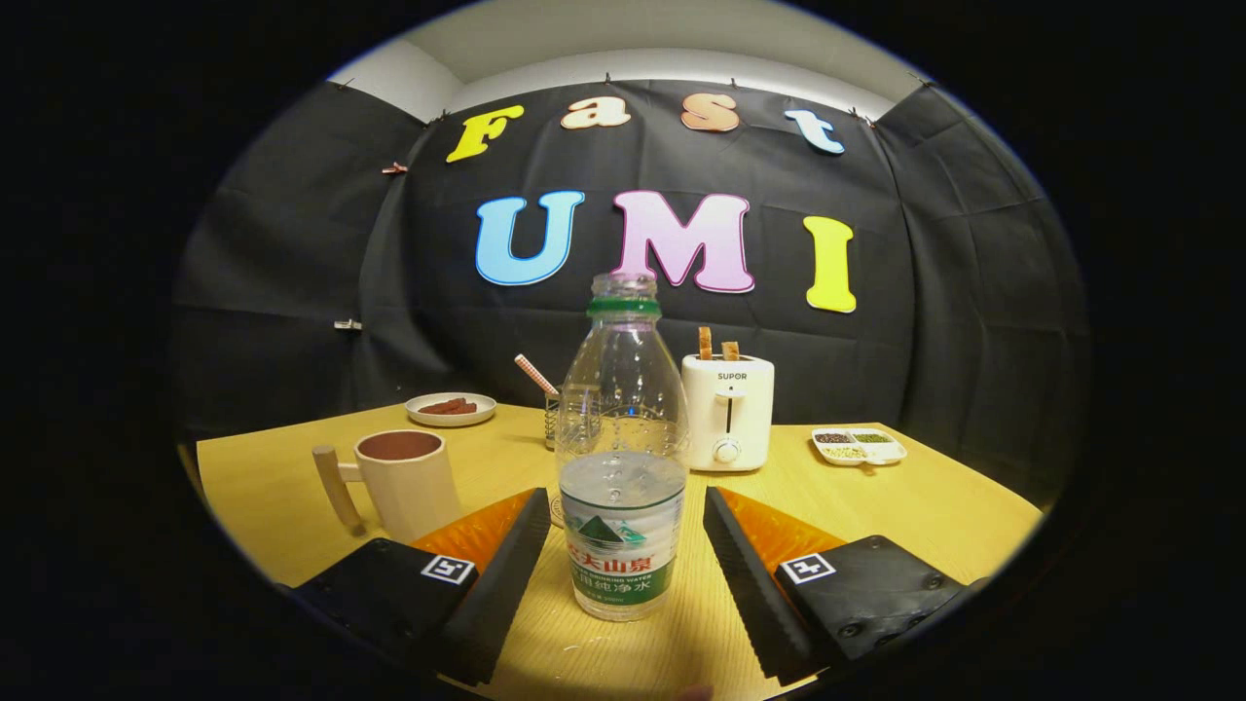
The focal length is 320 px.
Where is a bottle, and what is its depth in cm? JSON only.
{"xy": [620, 436], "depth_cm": 12.7}
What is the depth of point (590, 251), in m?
0.734
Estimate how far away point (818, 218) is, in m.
0.652
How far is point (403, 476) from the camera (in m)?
0.151
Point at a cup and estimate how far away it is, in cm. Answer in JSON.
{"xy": [400, 465], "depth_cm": 15.0}
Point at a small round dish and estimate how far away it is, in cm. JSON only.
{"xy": [434, 420], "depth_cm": 50.5}
